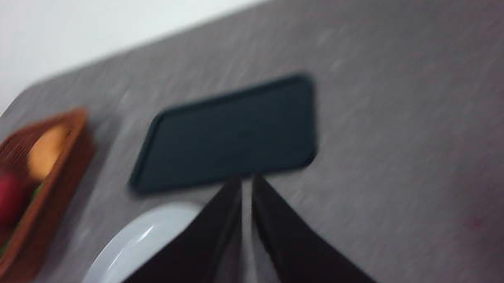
the plate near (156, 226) forward distance from tips along the gripper's axis:
25.0 cm
the plate vertical misalignment, end effector frame:
down by 22.9 cm
left/right shift for the plate:
left by 10.4 cm
